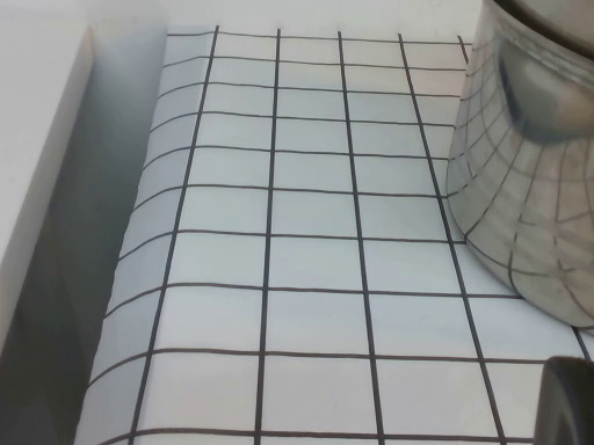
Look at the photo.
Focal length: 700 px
(1) What's the distance to the spot at pixel (x=183, y=198) from the camera position? Say it as you would aloud.
Solution: forty centimetres
(2) How far apart, point to point, are the spot at pixel (x=185, y=21) and the spot at pixel (x=513, y=354)? Say it as you would aloud.
Solution: forty centimetres
(3) Which has more distance from the camera: the spot at pixel (x=466, y=35) or the spot at pixel (x=572, y=255)?
Solution: the spot at pixel (x=466, y=35)
